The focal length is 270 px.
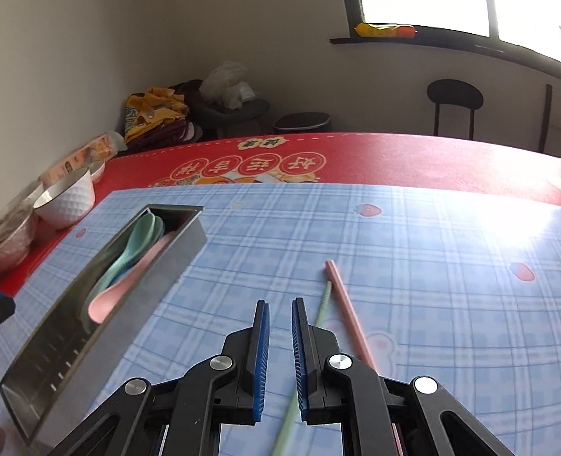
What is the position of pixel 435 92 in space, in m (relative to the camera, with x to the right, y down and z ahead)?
(0.615, -0.549, 0.872)

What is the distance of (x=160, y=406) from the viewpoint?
0.199 ft

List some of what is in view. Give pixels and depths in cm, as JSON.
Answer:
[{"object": "green chopstick", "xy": [282, 438], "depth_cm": 12.6}, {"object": "blue plaid mat", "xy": [460, 305], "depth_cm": 17.4}, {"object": "pink chopstick", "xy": [347, 305], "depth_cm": 19.3}, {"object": "red counter", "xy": [415, 155], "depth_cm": 38.4}]

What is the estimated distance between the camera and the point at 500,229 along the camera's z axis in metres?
0.227

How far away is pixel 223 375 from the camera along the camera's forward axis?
70 mm

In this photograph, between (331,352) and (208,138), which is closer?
(331,352)

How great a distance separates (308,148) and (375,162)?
0.127 meters

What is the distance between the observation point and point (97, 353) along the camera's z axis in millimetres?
158

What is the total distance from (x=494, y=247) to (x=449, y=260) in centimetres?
6.1

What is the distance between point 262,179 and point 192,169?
0.541 feet

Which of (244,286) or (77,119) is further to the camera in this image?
(77,119)

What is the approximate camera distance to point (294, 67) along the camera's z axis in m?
1.048

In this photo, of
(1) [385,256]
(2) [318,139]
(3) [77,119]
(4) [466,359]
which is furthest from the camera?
(3) [77,119]

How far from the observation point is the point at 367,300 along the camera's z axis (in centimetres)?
19.9

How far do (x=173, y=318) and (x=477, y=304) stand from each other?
0.255 m

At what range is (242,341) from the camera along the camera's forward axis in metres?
0.090

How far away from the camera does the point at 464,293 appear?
0.595ft

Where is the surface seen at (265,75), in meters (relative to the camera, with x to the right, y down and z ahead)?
(-0.067, -0.689, 1.102)
